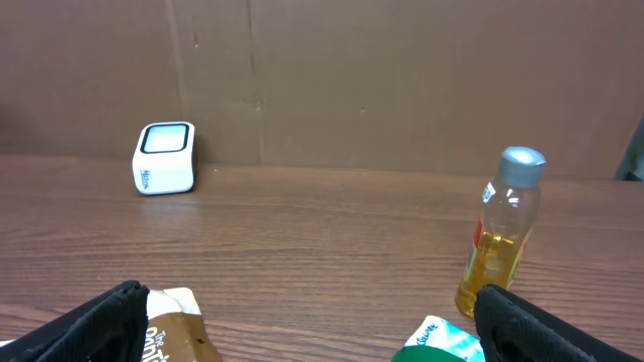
how far till the fingertips are even with the bottle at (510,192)
a) 33.1 centimeters b) 16.5 centimeters c) 66.3 centimeters d) 133.0 centimeters
b
Tell me whether the bottle is left or right of the end effector.
a) left b) right
b
